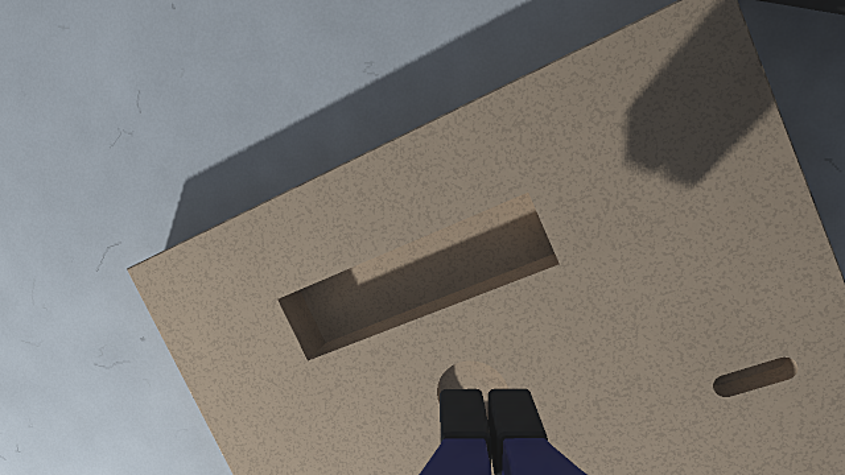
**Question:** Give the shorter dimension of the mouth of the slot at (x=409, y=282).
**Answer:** Around 2.0 cm

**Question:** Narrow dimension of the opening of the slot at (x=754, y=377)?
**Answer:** Around 0.6 cm

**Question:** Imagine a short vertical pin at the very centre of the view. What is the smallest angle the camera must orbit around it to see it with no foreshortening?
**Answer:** Around 73°

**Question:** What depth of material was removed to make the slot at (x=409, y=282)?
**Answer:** Around 1.4 cm

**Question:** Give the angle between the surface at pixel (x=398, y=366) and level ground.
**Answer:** Around 0°

